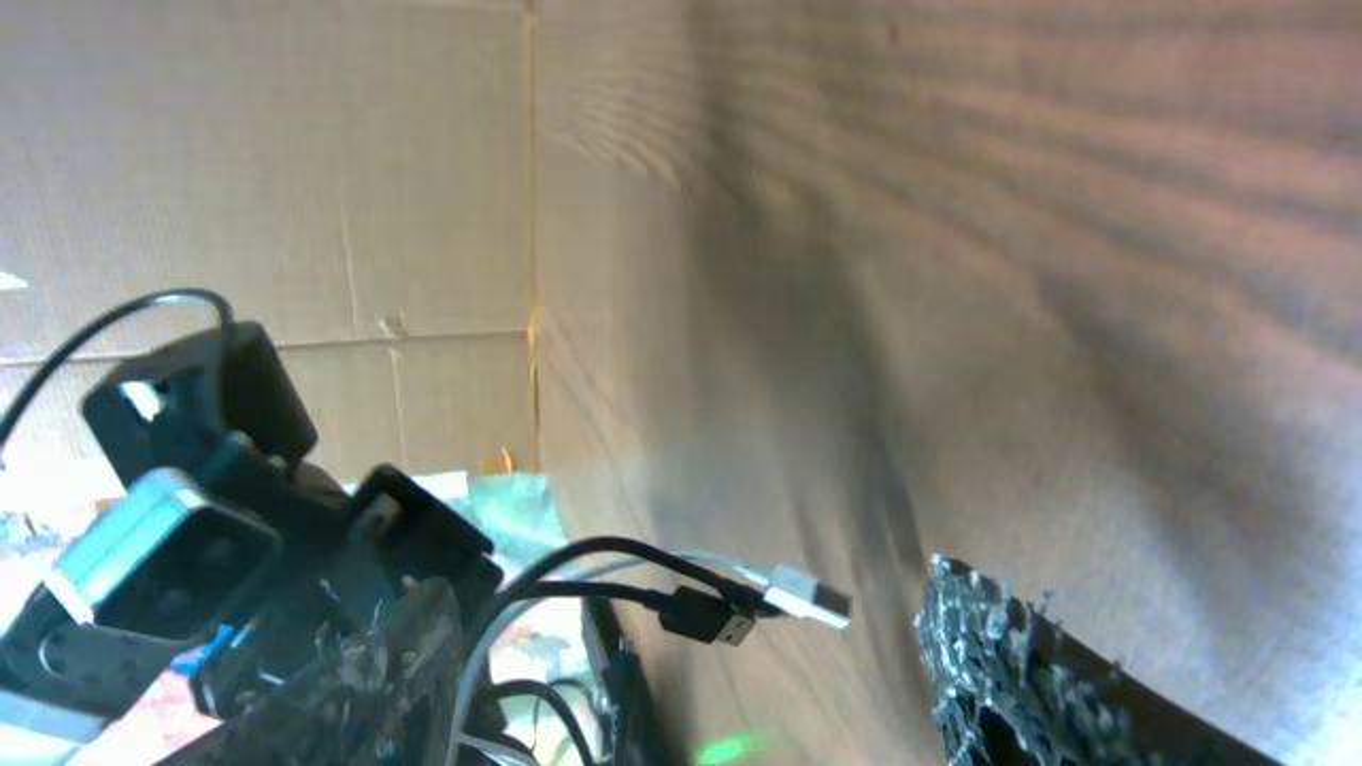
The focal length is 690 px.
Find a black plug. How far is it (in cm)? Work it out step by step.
Pixel: (703, 618)
Edge pixels: (671, 607), (748, 632)
Span in pixels = √((748 - 671)² + (632 - 607)²) = 81 px
True span ≈ 2.4 cm
Depth = focal length × true span / span in pixels = 690 × 2.4 / 81 = 20.4 cm
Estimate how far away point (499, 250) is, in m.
0.866
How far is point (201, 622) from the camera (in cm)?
20.8
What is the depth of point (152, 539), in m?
0.191
